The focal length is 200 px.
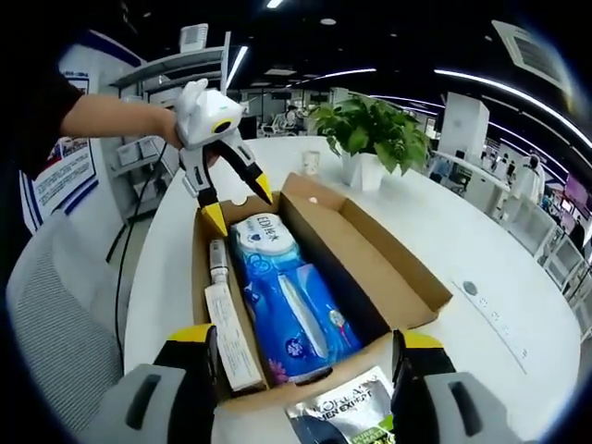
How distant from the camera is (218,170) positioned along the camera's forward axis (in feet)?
2.395

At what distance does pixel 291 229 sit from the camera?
12.17 inches

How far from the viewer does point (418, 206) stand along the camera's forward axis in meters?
0.545

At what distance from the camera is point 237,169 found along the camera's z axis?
10.58 inches

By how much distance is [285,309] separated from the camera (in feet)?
0.607

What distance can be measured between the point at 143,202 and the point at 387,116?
266.6cm

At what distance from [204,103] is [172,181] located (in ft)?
2.181

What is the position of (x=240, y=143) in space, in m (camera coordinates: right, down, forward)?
(-0.093, -0.138, 0.248)

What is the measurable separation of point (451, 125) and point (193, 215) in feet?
18.741

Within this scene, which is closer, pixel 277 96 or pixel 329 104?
pixel 329 104

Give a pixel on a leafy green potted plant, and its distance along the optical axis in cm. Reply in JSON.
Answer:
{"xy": [370, 134], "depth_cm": 45.6}

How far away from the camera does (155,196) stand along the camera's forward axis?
1.870 metres

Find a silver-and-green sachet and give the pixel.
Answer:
(348, 416)

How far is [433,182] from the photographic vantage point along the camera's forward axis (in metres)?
0.806

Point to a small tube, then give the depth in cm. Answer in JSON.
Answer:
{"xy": [216, 262], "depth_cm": 27.3}

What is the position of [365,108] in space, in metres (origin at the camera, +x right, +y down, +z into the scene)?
(0.160, -0.339, 0.407)

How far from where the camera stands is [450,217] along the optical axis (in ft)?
1.681

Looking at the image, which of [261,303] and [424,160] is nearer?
[261,303]

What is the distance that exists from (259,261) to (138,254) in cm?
188.0

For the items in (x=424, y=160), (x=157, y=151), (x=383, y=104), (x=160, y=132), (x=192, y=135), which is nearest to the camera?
(x=192, y=135)
